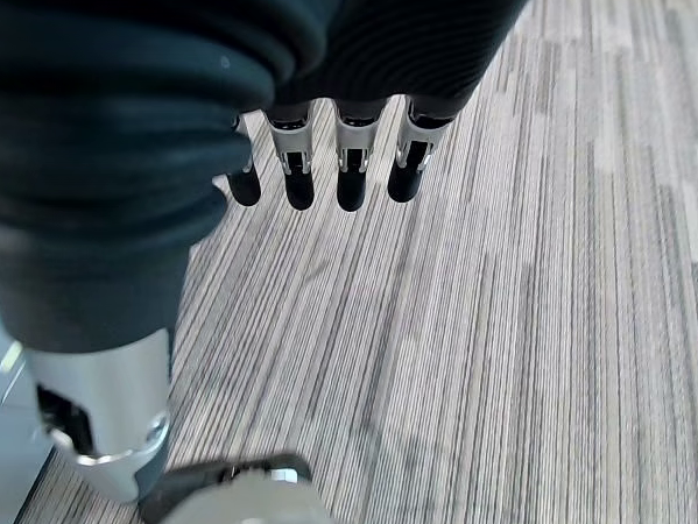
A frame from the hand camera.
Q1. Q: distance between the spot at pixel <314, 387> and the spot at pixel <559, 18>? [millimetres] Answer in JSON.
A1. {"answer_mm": 841}

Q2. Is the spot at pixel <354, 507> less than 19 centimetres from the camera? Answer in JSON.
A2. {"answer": false}

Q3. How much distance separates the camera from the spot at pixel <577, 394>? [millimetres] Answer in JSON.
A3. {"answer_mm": 463}

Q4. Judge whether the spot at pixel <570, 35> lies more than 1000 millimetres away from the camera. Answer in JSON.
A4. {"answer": false}

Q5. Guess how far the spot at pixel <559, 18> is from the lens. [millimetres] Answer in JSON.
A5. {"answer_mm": 773}

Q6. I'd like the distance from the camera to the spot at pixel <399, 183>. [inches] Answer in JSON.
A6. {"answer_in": 7.2}

